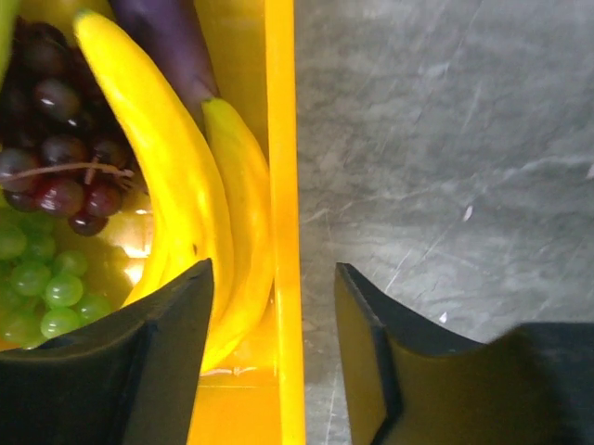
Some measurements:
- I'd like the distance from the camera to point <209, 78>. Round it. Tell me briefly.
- It's roughly 20 cm from the lens.
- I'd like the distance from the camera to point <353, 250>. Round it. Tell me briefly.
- It's roughly 25 cm from the lens.
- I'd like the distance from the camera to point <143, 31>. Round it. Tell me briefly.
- It's roughly 19 cm from the lens.
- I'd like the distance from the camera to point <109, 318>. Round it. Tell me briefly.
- It's roughly 9 cm from the lens.
